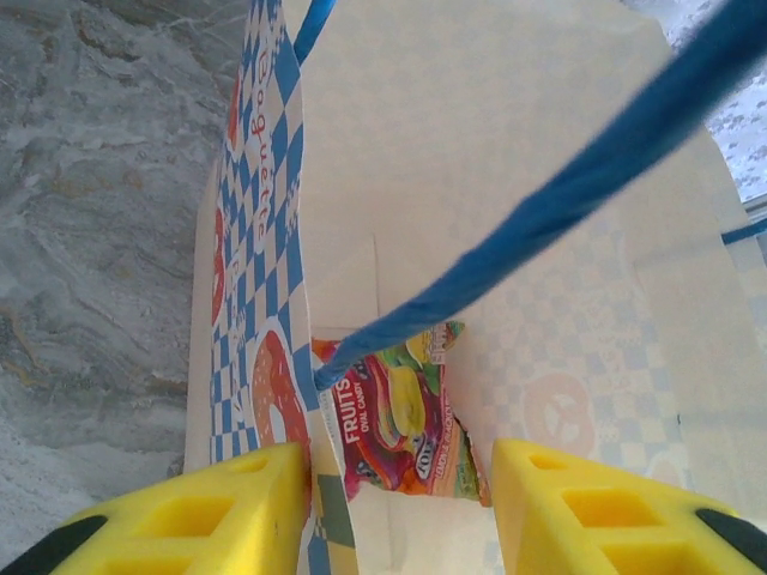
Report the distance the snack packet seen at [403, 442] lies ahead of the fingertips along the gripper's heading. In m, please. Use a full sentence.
Along the gripper's pointing direction, the snack packet seen at [403, 442] lies ahead of the fingertips by 0.17 m.
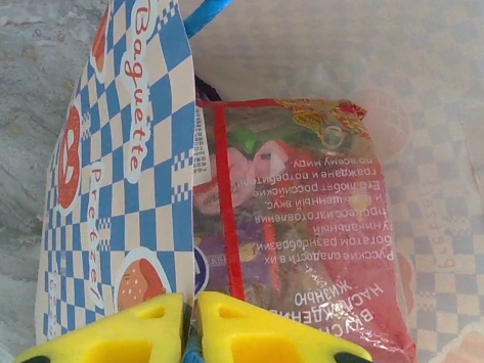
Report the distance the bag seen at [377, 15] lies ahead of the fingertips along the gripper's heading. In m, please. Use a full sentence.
Along the gripper's pointing direction, the bag seen at [377, 15] lies ahead of the fingertips by 0.18 m.
